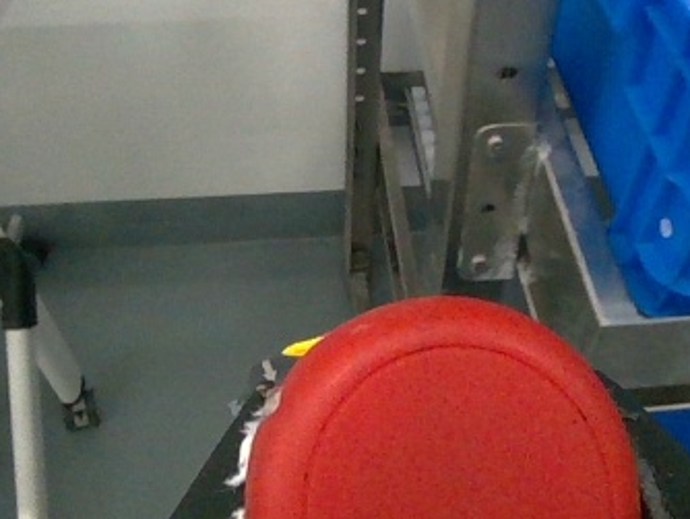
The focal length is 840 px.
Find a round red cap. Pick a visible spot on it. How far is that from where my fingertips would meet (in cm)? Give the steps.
Where the fingertips would meet: at (433, 419), depth ≈ 10.0 cm
Round red cap: at (447, 511), depth ≈ 6.9 cm
Forward = object depth − fingertip depth = 6.9 − 10.0 = -3.1 cm
Right of the fingertips ≈ -0.2 cm
Down from the fingertips ≈ 0.1 cm
Straight-line distance = √(forward² + right² + down²) = √((-3.1)² + (-0.2)² + 0.1²) = 3.1 cm
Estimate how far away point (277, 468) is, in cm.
7.1
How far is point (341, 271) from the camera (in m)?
1.530
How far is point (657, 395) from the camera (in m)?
0.493
